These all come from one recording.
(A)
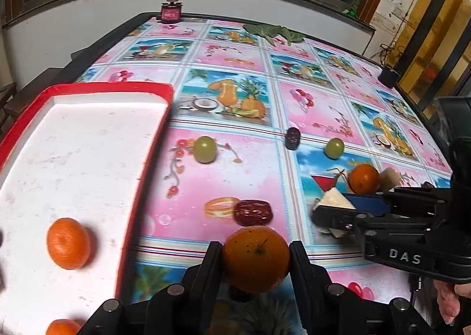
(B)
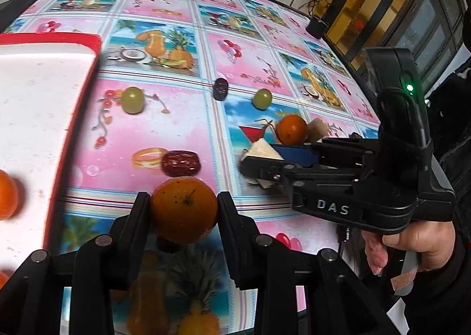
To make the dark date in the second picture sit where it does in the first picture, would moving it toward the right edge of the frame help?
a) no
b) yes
b

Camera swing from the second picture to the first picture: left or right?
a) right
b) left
b

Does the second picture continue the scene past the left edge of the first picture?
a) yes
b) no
b

